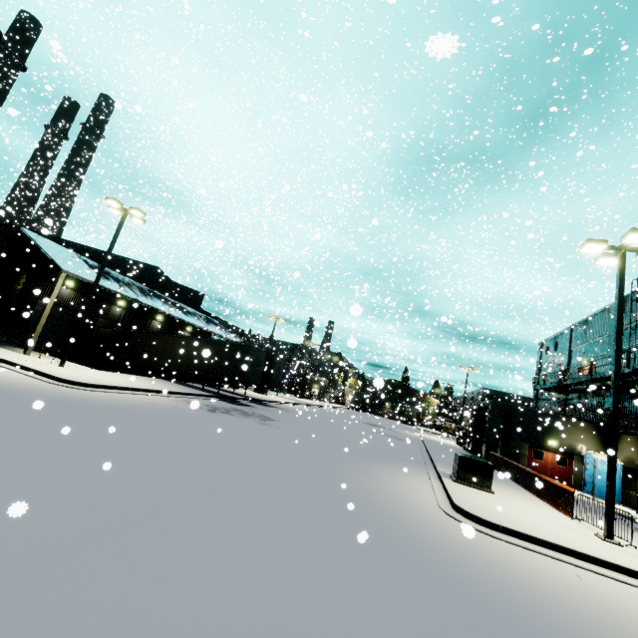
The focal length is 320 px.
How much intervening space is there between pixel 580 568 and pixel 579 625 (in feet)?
11.4

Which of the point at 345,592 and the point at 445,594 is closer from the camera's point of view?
the point at 345,592

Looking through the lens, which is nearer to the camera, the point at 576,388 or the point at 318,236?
the point at 318,236

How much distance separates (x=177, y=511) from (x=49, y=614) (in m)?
2.50

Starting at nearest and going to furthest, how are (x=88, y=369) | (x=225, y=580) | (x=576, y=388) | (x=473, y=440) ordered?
(x=225, y=580) → (x=88, y=369) → (x=576, y=388) → (x=473, y=440)

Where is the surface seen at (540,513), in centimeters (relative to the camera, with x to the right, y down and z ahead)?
(776, 682, 1116)

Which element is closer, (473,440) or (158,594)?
(158,594)

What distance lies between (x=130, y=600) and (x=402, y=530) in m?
5.59

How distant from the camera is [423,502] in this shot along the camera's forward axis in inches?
381

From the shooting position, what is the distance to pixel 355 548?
5578mm

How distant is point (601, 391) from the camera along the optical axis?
2572 centimetres

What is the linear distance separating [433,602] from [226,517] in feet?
11.2

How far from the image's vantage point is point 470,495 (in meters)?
11.1

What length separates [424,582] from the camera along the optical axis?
502 centimetres

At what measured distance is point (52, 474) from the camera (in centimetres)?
547

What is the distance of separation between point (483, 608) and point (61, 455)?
791 cm

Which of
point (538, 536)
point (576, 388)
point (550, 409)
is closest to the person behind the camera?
point (538, 536)

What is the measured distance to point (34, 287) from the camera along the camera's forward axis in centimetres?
2362

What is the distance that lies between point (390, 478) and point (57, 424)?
10.6 m

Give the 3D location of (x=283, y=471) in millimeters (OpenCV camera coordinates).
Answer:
(-1029, 4419, 9273)

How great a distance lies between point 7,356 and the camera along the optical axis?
16188mm

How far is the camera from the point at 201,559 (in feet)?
13.6

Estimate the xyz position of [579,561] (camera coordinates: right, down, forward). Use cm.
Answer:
(630, 587, 771)
